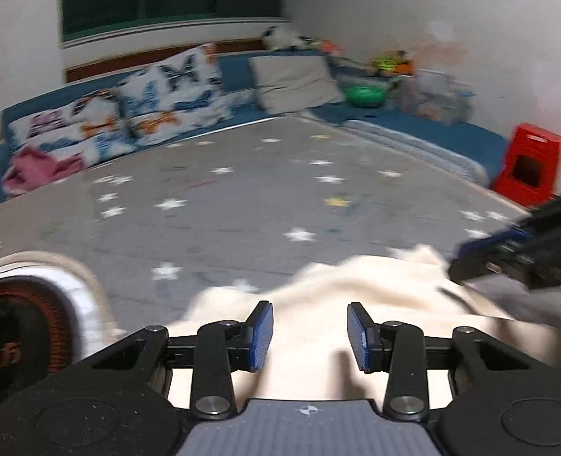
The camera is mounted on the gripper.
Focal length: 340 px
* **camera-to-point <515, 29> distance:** 1.32 m
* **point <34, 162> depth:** 1.10 m
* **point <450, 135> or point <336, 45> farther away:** Point <336, 45>
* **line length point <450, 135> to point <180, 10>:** 2.25 m
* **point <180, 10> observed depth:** 2.20 m
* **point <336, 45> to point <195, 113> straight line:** 1.45 m
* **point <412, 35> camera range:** 1.88 m
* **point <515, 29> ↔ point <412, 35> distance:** 0.74 m
